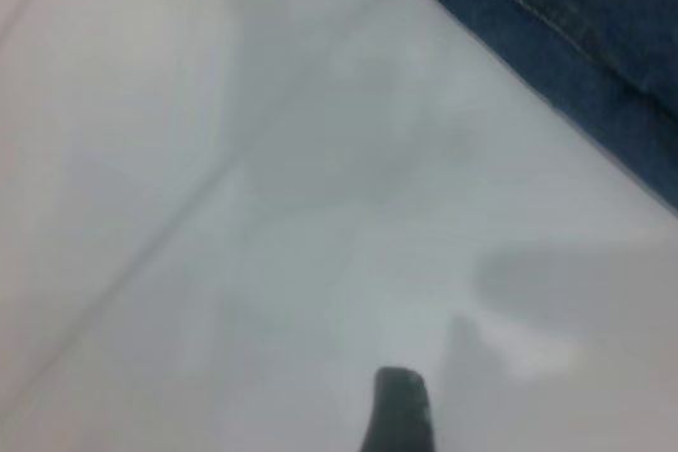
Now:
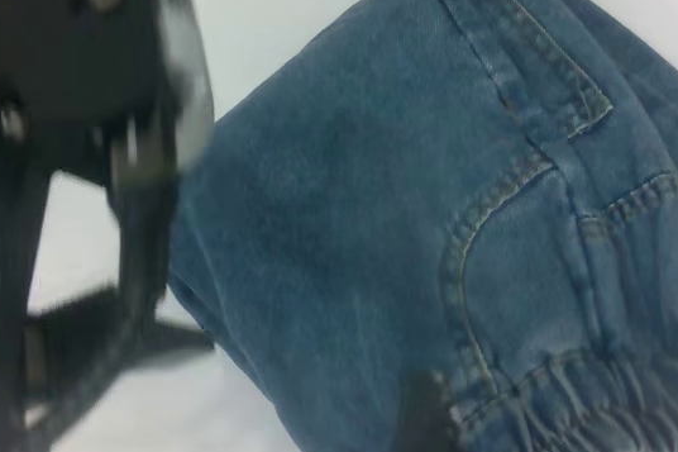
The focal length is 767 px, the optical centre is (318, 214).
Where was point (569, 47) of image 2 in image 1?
out of view
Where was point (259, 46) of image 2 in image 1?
out of view
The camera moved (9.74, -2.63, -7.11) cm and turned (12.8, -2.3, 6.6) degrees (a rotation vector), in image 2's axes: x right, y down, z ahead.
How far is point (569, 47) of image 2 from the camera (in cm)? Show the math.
In image 1: out of view, so can't triangulate
Depth by eye ≈ 36.9 cm
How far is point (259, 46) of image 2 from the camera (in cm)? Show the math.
In image 1: out of view, so can't triangulate
Depth by eye ≈ 44.3 cm
